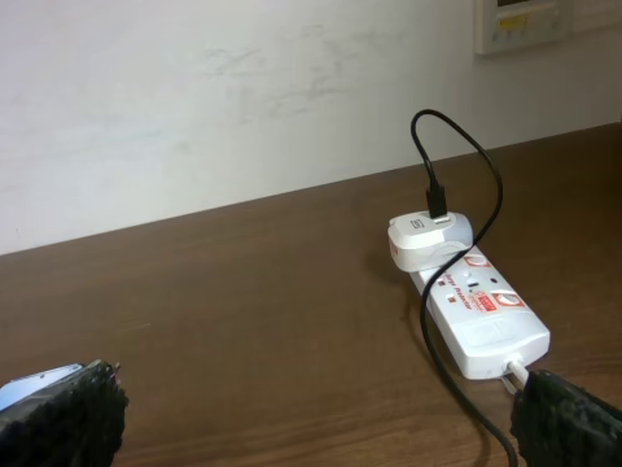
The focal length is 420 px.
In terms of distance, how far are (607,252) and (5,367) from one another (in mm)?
567

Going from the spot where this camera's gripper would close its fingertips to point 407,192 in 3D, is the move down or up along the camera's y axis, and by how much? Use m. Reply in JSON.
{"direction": "up", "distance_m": 0.089}

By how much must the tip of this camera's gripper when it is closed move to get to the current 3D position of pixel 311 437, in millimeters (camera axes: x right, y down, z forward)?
(-2, 99, 179)

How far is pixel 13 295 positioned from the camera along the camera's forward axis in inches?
20.15

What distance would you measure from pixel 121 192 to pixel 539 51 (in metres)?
0.62

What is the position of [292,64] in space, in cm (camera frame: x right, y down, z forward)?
(-2.4, -22.0, 54.6)

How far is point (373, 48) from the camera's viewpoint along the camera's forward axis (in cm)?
54.8

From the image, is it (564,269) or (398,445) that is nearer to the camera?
(398,445)

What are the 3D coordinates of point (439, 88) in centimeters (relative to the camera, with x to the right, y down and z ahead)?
(18.2, -20.3, 58.3)

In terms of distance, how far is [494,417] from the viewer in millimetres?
261

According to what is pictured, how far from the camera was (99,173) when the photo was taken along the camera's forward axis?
582mm

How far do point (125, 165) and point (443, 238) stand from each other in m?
0.44

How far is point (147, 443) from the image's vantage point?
11.58 inches

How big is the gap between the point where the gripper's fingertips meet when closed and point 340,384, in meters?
0.23

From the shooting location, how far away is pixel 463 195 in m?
0.52

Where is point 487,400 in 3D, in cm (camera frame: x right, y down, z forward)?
(11.6, 10.9, 27.2)

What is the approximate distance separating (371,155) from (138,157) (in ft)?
1.07

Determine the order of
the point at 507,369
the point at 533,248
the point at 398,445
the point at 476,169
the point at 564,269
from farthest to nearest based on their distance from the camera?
1. the point at 476,169
2. the point at 533,248
3. the point at 564,269
4. the point at 507,369
5. the point at 398,445

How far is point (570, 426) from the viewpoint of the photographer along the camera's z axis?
7.5 cm

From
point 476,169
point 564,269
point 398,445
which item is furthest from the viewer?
point 476,169

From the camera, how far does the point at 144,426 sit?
30.8 centimetres

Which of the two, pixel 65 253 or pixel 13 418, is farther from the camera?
pixel 65 253

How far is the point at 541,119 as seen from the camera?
24.60 inches

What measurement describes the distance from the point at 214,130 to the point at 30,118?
228mm

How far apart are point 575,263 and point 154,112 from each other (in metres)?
0.52

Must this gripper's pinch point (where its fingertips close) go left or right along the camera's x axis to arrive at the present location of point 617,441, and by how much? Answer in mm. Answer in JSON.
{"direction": "right", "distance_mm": 45}

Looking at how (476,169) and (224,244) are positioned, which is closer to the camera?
(224,244)
